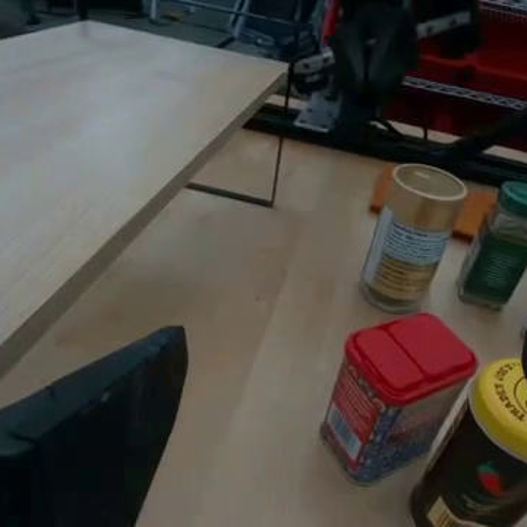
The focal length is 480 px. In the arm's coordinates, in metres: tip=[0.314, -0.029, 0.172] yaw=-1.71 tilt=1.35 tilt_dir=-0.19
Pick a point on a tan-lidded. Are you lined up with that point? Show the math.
Tan-lidded: at (410, 239)
Spot straight below the gripper: below the image
Error right in the image ~ 0.082 m
Error up in the image ~ 0.231 m
Image right, in the arm's axes = (cos(yaw), sin(yaw)) = (cos(-1.71), sin(-1.71)) = (-0.139, -0.990)
Image up, in the arm's axes = (-sin(yaw), cos(yaw)) = (0.990, -0.139)
Move = error right * image right + error up * image up = 0.082 * (-0.139, -0.990) + 0.231 * (0.990, -0.139) = (0.217, -0.113) m
Goal = tip + move = (0.314, -0.029) + (0.217, -0.113) = (0.531, -0.142) m
Length of the move = sqrt(0.217**2 + (-0.113)**2) = 0.245 m
Lined up (within 0.02 m)? 0.245 >= 0.02, so no
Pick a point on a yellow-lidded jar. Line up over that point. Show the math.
Yellow-lidded jar: at (488, 454)
Spot straight below the gripper: below the image
Error right in the image ~ 0.083 m
Error up in the image ~ 0.044 m
Image right, in the arm's axes = (cos(yaw), sin(yaw)) = (cos(-1.71), sin(-1.71)) = (-0.139, -0.990)
Image up, in the arm's axes = (-sin(yaw), cos(yaw)) = (0.990, -0.139)
Move = error right * image right + error up * image up = 0.083 * (-0.139, -0.990) + 0.044 * (0.990, -0.139) = (0.032, -0.088) m
Goal = tip + move = (0.314, -0.029) + (0.032, -0.088) = (0.346, -0.117) m
Length of the move = sqrt(0.032**2 + (-0.088)**2) = 0.094 m
Already lined up (within 0.02 m)? 0.094 >= 0.02, so no
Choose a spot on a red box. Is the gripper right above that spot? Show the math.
Red box: at (398, 394)
Spot straight below the gripper: below the image
Error right in the image ~ 0.050 m
Error up in the image ~ 0.077 m
Image right, in the arm's axes = (cos(yaw), sin(yaw)) = (cos(-1.71), sin(-1.71)) = (-0.139, -0.990)
Image up, in the arm's axes = (-sin(yaw), cos(yaw)) = (0.990, -0.139)
Move = error right * image right + error up * image up = 0.050 * (-0.139, -0.990) + 0.077 * (0.990, -0.139) = (0.069, -0.060) m
Goal = tip + move = (0.314, -0.029) + (0.069, -0.060) = (0.383, -0.089) m
Length of the move = sqrt(0.069**2 + (-0.060)**2) = 0.091 m
Lined up (within 0.02 m)? 0.091 >= 0.02, so no
